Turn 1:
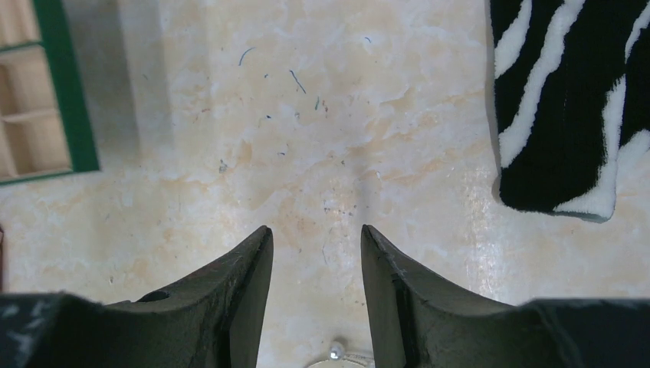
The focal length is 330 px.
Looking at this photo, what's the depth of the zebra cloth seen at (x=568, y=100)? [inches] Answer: About 8.1 inches from the camera.
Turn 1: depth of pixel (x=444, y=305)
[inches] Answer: It's 2.6 inches away.
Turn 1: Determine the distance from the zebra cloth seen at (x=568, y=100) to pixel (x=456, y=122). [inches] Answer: 2.8 inches
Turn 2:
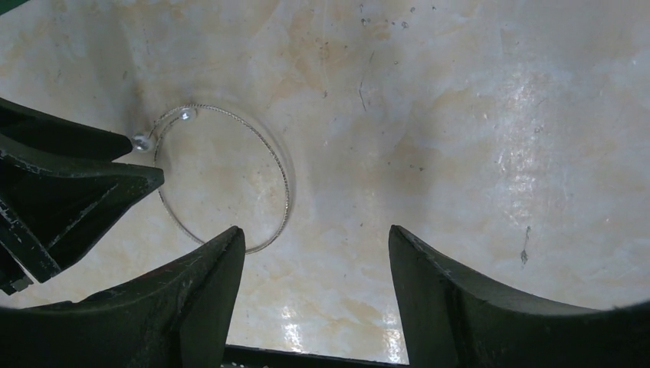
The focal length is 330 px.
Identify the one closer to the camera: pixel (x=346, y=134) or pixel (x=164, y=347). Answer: Pixel (x=164, y=347) sits closer.
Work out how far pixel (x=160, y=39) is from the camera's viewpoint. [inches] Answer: 8.2 inches, roughly.
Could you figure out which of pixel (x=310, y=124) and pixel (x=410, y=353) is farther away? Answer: I think pixel (x=310, y=124).
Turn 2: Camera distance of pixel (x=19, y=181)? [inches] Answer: Somewhere near 5.6 inches.
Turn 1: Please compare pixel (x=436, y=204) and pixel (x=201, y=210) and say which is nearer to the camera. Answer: Pixel (x=436, y=204) is the nearer one.
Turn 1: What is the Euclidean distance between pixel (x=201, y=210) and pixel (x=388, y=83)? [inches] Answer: About 7.8 inches.
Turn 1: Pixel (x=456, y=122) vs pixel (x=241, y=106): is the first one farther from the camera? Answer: No
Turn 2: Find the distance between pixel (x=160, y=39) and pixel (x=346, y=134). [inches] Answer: About 5.3 inches.
